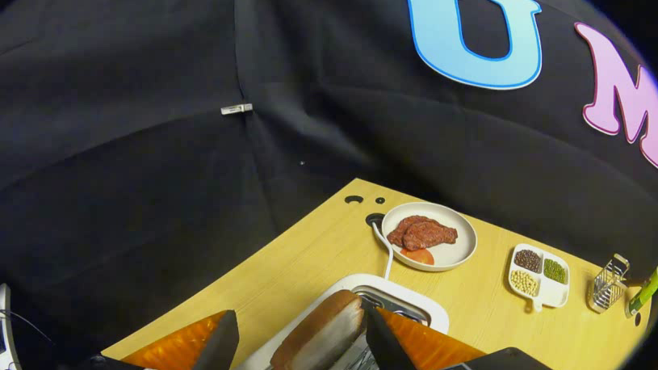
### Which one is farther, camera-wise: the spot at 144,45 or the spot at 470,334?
the spot at 144,45

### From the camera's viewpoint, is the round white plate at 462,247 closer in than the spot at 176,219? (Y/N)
Y

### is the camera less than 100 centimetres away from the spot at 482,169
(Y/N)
Y

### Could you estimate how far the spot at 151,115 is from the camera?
56.6 centimetres

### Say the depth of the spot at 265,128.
83.7 centimetres

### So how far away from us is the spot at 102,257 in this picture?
51.2 centimetres

